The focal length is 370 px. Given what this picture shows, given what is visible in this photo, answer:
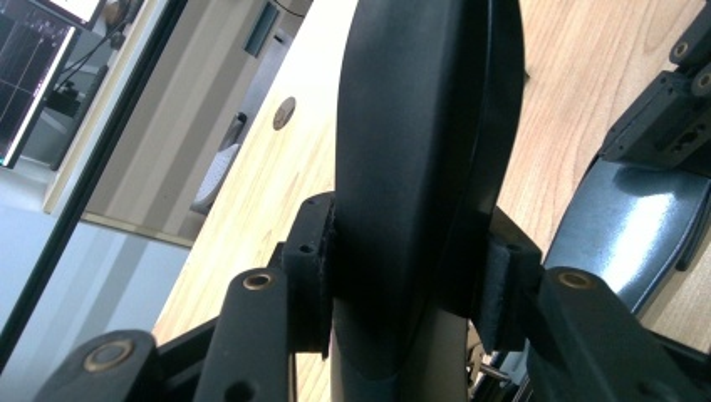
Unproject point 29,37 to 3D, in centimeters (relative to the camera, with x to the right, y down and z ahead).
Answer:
(-122.3, -61.0, 135.5)

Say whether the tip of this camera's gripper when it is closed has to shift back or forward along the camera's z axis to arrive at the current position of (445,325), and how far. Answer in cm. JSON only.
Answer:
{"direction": "back", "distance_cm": 4.3}

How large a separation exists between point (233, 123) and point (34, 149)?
93.0 cm

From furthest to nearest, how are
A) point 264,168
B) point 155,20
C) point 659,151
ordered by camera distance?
point 155,20 > point 264,168 > point 659,151

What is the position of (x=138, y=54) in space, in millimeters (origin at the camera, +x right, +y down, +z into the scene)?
(-614, -412, 1018)

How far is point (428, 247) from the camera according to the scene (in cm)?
6.1

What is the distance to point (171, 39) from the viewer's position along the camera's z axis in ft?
4.298

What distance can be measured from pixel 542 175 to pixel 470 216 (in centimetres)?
17.4

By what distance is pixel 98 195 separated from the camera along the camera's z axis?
1.254 meters

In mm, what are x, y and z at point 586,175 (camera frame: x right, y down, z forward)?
(116, -13, 182)

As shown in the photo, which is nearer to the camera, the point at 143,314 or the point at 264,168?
the point at 264,168

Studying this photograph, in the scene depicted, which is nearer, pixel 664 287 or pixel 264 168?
pixel 664 287

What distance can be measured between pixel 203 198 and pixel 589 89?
6.573 feet

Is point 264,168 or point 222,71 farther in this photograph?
point 222,71

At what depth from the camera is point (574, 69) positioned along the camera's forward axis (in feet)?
0.722

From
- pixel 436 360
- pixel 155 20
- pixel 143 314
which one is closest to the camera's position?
pixel 436 360

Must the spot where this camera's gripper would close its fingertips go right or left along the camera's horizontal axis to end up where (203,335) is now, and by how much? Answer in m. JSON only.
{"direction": "left", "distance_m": 0.036}

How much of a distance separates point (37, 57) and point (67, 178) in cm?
58.8

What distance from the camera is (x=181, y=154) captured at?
1405mm

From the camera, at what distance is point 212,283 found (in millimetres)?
459

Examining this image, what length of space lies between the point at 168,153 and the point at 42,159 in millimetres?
718

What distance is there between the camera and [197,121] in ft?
4.647

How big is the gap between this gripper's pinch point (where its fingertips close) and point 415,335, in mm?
50

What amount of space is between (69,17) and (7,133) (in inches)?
19.83

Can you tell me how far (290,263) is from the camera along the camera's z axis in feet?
0.223

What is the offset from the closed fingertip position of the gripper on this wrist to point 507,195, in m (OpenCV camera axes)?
(0.083, -0.011, 0.110)

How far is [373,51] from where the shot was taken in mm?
65
